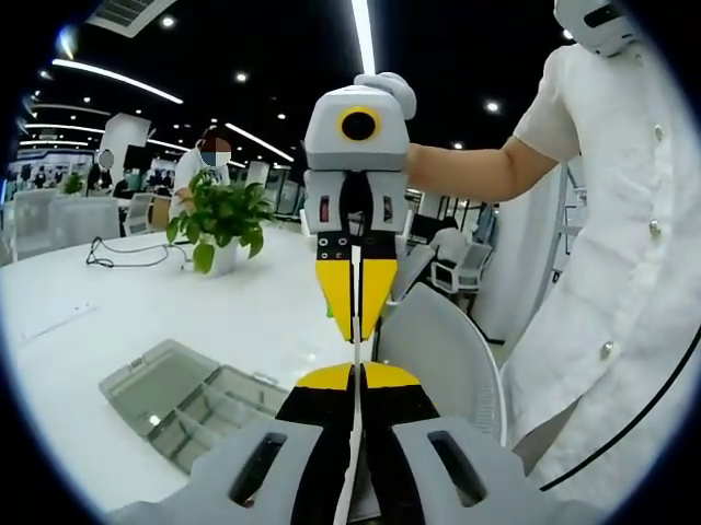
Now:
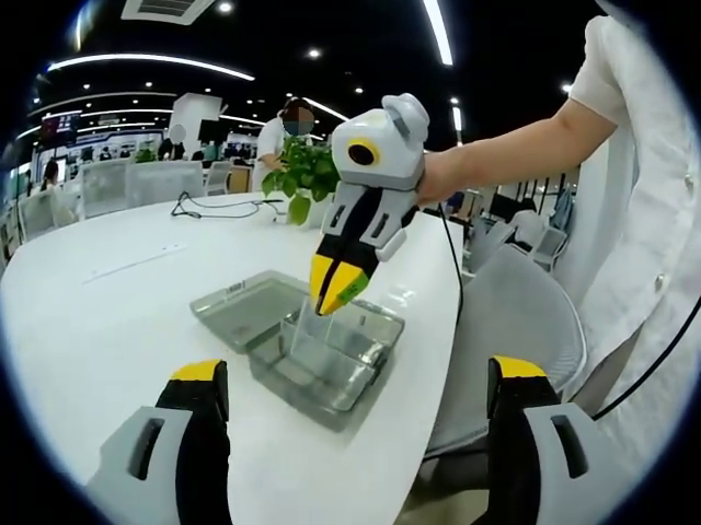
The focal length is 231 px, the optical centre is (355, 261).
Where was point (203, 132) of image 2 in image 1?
[129, 159]
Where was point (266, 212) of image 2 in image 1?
[175, 258]
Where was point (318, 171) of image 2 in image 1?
[220, 214]
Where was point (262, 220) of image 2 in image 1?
[170, 268]
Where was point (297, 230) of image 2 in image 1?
[205, 278]
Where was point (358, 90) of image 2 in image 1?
[281, 116]
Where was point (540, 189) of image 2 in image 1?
[462, 204]
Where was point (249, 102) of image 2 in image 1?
[175, 126]
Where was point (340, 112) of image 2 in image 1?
[261, 138]
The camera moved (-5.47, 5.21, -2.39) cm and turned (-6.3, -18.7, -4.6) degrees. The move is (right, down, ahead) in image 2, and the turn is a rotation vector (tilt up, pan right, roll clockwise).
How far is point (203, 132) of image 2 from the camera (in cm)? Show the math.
Same point in image 1: (129, 159)
Lens distortion: too large to triangulate
Depth by eye ≈ 260.2 cm
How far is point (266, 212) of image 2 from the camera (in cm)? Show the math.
Same point in image 1: (175, 258)
Lens distortion: too large to triangulate
Depth by eye ≈ 84.1 cm
